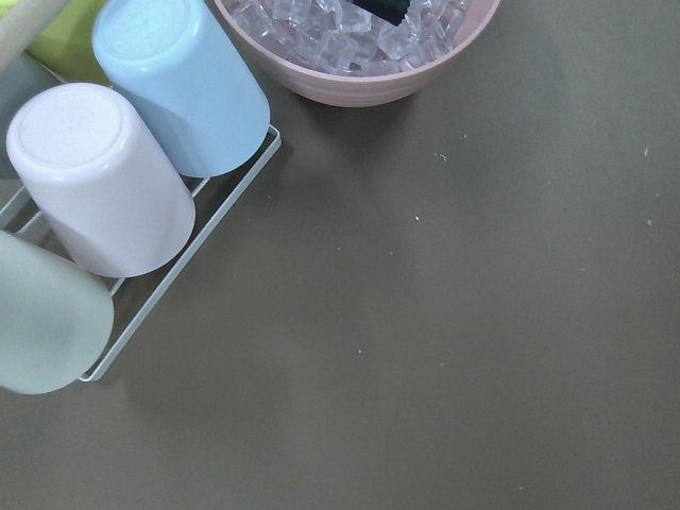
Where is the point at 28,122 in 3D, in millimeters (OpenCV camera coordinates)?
(-137, -60, 217)

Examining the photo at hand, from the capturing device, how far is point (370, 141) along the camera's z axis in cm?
38.9

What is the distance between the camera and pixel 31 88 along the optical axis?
10.22 inches

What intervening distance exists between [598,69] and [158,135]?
0.36 m

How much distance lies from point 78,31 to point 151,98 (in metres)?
0.07

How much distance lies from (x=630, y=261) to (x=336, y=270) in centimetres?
22.3

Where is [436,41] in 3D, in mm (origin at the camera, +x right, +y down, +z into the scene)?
(69, -155, 356)

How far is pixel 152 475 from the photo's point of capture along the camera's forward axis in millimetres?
332

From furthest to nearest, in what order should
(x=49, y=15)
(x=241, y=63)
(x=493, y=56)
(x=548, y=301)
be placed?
(x=493, y=56) → (x=548, y=301) → (x=241, y=63) → (x=49, y=15)

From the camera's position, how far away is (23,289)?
0.22 meters

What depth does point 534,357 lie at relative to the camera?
357 millimetres

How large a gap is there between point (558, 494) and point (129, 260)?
0.32 metres

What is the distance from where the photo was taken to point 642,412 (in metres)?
0.35

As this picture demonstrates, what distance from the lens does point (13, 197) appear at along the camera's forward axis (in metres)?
0.37

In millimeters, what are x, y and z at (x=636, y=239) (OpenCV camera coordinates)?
(228, -14, 379)

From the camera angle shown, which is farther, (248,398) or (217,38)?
(248,398)

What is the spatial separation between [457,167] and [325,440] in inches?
8.90

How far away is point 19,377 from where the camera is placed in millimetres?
240

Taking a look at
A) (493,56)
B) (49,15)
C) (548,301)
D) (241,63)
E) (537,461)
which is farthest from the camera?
(493,56)

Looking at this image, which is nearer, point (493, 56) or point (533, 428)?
point (533, 428)

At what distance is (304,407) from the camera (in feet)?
1.13

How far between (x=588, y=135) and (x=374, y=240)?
0.19 metres

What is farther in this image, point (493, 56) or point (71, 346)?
point (493, 56)
